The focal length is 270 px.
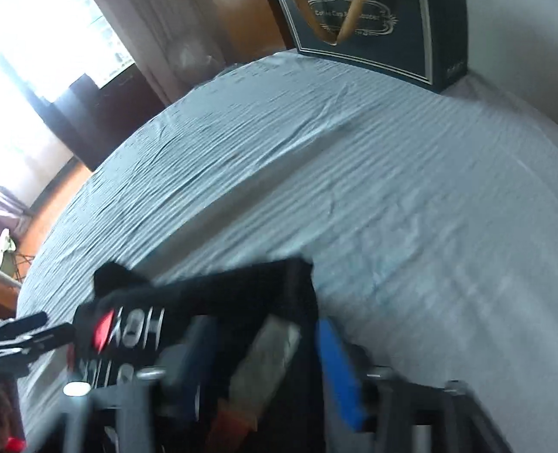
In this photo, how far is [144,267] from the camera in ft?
0.708

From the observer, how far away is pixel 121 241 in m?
0.250

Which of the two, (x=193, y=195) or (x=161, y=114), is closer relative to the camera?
(x=193, y=195)

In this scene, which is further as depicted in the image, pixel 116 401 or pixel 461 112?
pixel 461 112

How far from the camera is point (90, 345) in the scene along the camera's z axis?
0.156m

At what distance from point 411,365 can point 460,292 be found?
0.054 m

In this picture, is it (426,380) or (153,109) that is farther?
(153,109)

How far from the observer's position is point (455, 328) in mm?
118

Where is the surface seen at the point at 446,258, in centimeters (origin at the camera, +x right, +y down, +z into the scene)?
(10.6, 1.8, 14.3)

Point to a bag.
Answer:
(376, 19)

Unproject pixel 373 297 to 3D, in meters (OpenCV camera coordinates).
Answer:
(0.056, 0.041, 0.145)

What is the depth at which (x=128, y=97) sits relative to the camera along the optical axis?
3.530ft

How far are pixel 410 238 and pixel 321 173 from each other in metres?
0.091

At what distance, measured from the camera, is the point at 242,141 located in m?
0.277

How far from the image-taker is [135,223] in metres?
0.259

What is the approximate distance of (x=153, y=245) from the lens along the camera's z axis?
0.750ft

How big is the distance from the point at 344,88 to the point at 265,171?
15.9cm

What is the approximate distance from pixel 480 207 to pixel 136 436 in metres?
0.224
